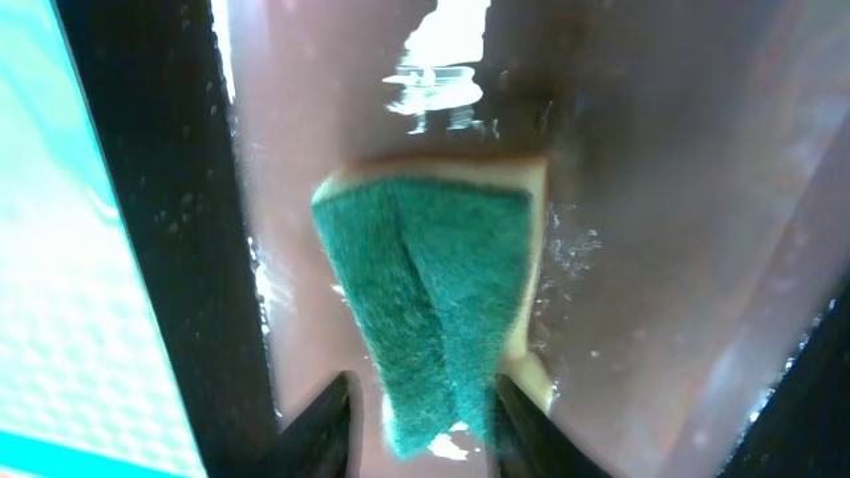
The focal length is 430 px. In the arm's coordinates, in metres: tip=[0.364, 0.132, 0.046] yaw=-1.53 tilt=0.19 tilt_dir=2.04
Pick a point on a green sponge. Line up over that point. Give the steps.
Green sponge: pixel (426, 237)
Going straight down, the gripper lands at: (433, 337)
Gap right in the picture: about -0.002 m
Gap up in the picture: about 0.029 m
Picture right, in the arm's axes = (cos(yaw), sin(yaw)) = (cos(-1.53), sin(-1.53)) = (0.041, -0.999)
Picture up, in the arm's axes = (-sin(yaw), cos(yaw)) = (0.999, 0.041)
Move = gap right * picture right + gap up * picture up = -0.002 * (0.041, -0.999) + 0.029 * (0.999, 0.041) = (0.029, 0.003) m
Goal = tip + move = (0.364, 0.132) + (0.029, 0.003) = (0.393, 0.135) m
Length of the move = sqrt(0.029^2 + 0.003^2) = 0.029 m
Lined up to begin with (within 0.02 m)? 0.029 >= 0.02, so no
